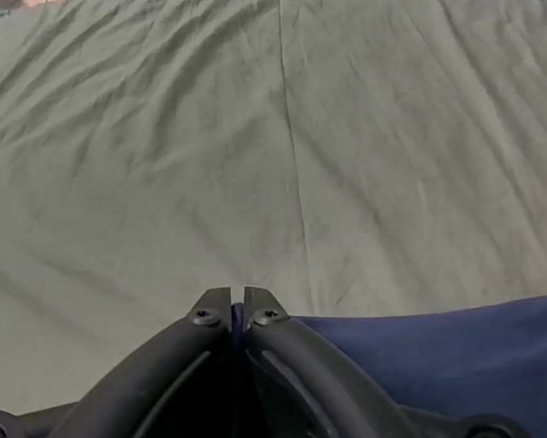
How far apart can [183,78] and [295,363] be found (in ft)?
1.315

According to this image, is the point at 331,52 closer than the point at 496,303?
No

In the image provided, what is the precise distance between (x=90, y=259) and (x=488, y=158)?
0.387m

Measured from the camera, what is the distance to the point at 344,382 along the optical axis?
0.236 ft

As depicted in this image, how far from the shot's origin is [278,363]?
0.277ft

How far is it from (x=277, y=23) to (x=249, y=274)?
0.396 meters

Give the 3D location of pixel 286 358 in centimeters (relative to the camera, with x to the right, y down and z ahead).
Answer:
(0.4, 3.3, 8.4)

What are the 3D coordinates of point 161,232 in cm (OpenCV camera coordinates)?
(-9.1, 1.4, 28.9)

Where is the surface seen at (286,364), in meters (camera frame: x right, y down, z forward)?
(0.003, 0.035, 0.083)

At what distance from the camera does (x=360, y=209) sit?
11.96 inches

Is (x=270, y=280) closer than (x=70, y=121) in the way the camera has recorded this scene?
Yes

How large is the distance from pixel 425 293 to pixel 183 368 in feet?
0.746

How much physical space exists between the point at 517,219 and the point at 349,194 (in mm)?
164

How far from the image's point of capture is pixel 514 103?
1.261 feet

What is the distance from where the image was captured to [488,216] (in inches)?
11.68

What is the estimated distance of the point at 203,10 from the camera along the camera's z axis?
0.521 m

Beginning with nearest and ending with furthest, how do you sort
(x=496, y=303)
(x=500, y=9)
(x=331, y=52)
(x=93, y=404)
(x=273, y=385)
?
(x=93, y=404), (x=273, y=385), (x=496, y=303), (x=331, y=52), (x=500, y=9)

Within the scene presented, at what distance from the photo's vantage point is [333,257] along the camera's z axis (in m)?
0.280

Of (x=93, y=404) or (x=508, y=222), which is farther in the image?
(x=508, y=222)

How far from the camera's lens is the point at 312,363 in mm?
79

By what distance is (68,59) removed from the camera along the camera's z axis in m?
0.444

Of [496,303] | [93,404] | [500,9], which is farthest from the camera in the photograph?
[500,9]

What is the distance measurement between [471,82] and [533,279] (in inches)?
10.69
